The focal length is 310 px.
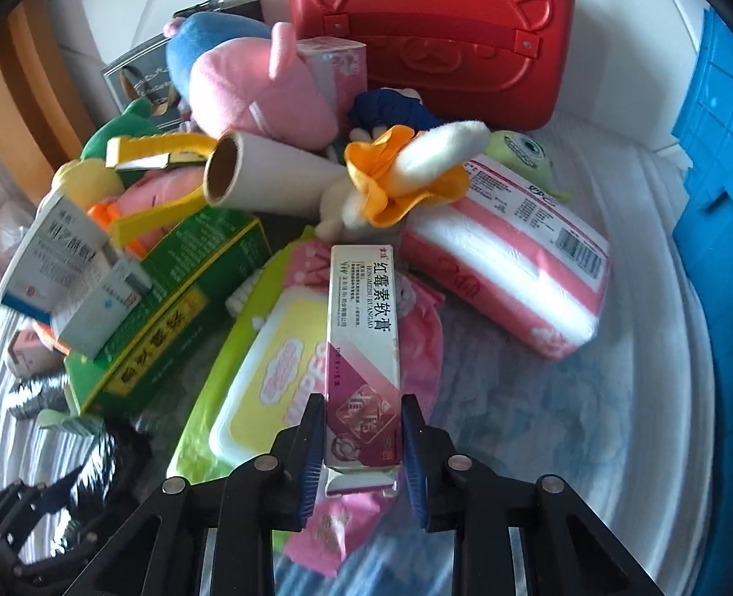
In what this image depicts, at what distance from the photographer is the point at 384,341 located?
0.106 meters

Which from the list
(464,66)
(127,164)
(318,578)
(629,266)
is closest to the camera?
(318,578)

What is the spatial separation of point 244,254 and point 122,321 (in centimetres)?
8.1

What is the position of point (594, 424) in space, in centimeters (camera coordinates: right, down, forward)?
(13.7, 7.2, 13.7)

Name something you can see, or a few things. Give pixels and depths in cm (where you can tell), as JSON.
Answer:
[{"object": "pink tissue pack", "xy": [511, 270], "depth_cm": 13.4}, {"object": "cardboard tube", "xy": [268, 175], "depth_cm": 14.7}, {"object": "red case", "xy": [435, 43]}, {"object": "green wipes pack", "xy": [263, 371], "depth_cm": 13.0}, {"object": "blue crate", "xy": [723, 180]}, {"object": "orange bow", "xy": [374, 180], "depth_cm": 12.0}]

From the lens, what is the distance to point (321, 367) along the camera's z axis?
131 mm

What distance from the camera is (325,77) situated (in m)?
0.190

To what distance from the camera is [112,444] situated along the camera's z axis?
0.121 metres

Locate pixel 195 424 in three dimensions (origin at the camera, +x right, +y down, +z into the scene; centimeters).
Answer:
(-8.1, 5.8, 12.1)

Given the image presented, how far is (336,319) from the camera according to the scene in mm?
111

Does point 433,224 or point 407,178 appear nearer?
point 407,178

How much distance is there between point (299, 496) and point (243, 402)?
7.2cm

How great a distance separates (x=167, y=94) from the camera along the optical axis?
12.77 inches

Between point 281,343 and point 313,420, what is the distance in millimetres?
55

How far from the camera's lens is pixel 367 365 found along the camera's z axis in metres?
0.103

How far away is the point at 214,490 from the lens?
0.199 feet

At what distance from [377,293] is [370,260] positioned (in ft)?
0.064

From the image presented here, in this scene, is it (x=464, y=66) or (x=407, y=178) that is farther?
(x=464, y=66)
